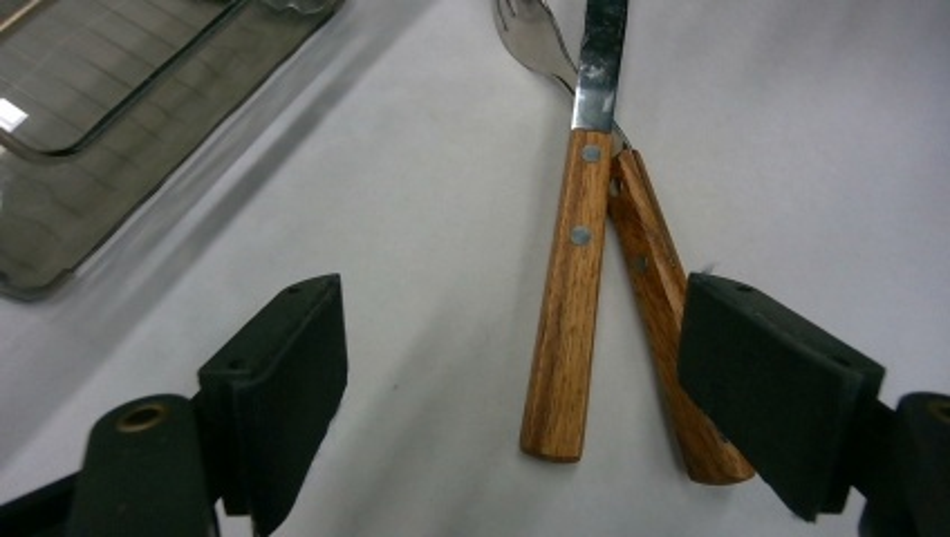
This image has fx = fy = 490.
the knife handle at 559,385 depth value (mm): 128
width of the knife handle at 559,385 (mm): 14
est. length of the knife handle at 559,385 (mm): 97
